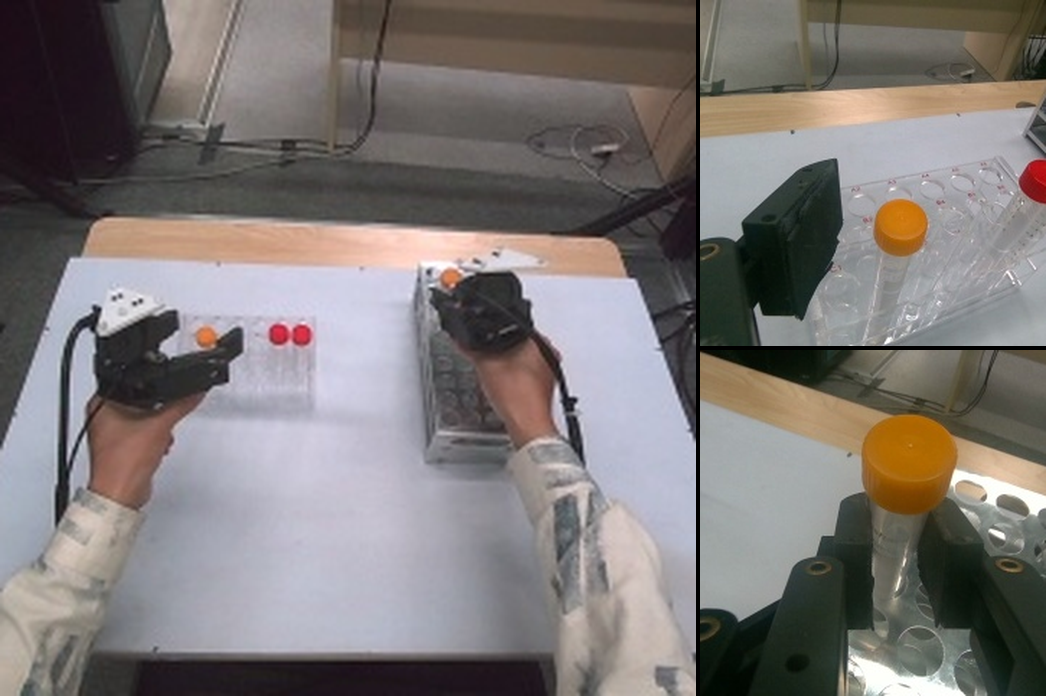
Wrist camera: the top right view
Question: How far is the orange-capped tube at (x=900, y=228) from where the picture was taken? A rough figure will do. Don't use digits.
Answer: five inches

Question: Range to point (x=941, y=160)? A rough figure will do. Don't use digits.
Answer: thirteen inches

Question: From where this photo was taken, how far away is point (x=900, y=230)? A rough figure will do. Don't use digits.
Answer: five inches

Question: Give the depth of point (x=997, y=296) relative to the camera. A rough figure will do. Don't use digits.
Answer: nine inches

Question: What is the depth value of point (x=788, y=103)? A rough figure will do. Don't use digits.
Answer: sixteen inches

